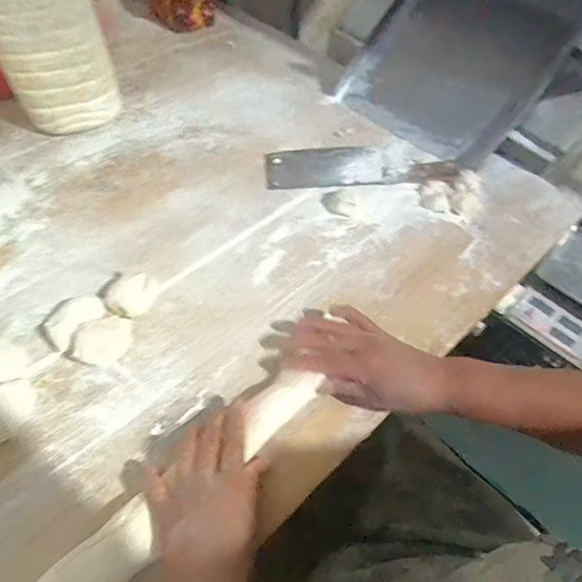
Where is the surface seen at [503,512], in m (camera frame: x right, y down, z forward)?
(0.227, 0.237, 0.439)

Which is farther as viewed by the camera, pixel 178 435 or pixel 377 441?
pixel 377 441

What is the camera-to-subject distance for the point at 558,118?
67.6 centimetres

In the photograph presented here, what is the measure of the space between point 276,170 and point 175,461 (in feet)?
1.471

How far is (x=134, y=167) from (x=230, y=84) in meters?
0.287

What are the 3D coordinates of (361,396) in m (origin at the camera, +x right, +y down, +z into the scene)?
(0.073, 0.108, 0.423)

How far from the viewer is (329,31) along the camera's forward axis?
2.846 ft

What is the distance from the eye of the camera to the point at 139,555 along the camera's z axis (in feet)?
1.132

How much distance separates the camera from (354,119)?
73.8 centimetres

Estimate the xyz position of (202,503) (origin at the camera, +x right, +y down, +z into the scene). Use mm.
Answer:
(-73, 175, 338)

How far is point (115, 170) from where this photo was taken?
25.07 inches

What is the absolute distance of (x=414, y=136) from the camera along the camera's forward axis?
27.92 inches

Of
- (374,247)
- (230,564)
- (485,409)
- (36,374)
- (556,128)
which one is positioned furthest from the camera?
(556,128)

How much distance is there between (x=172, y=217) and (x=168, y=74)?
0.392 m

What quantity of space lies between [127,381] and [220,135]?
17.72 inches

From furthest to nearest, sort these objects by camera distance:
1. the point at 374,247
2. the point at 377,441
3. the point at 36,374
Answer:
1. the point at 374,247
2. the point at 377,441
3. the point at 36,374

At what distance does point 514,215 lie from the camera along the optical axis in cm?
61.4

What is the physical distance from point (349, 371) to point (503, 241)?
1.087ft

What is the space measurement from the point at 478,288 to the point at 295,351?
0.856 feet

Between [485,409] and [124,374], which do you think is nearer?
[485,409]

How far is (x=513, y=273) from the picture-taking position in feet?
1.830

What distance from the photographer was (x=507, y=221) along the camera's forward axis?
1.982 feet

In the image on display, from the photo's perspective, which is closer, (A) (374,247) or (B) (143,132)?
(A) (374,247)
